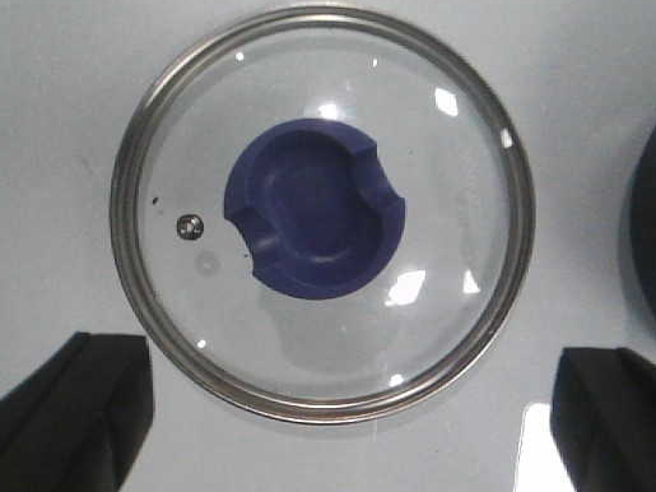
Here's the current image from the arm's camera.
Input: In three-dimensional space, how far apart are point (12,430) and point (140,102)? (in inches)
Output: 8.0 inches
Input: Please report the distance between the lens and point (112,224). (in inches)
Output: About 10.4 inches from the camera.
Input: Next, the distance between point (112,224) and point (310,384). (in inches)
Output: 4.2 inches or so.
Input: How much distance separates the camera from point (88,367)? (in inches)
Output: 3.7 inches from the camera.
Input: What's the camera's distance to point (36,87)? (in inches)
Output: That's 10.6 inches.
Input: Depth reading at point (344,79)? (in inches)
Output: Looks like 10.4 inches.
